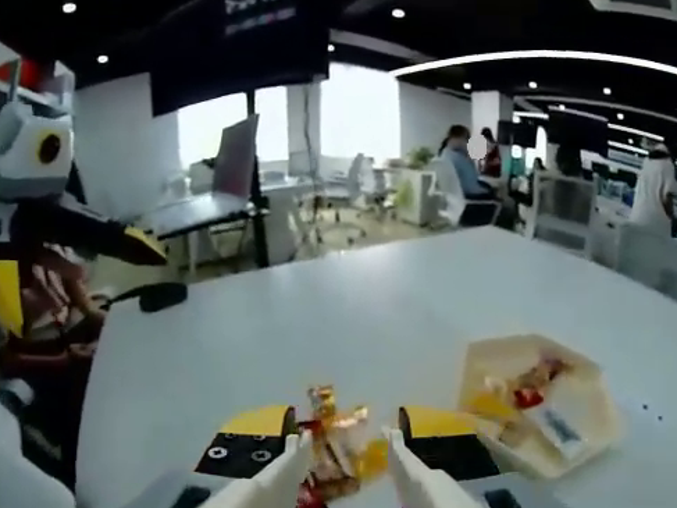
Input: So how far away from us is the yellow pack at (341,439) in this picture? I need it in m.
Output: 0.225 m
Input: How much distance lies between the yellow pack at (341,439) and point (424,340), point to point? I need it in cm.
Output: 20.0 cm
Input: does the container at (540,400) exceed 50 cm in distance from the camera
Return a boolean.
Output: False
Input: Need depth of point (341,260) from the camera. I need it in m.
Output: 0.668 m
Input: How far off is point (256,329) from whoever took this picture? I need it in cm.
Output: 41.1 cm
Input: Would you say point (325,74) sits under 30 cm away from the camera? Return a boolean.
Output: False
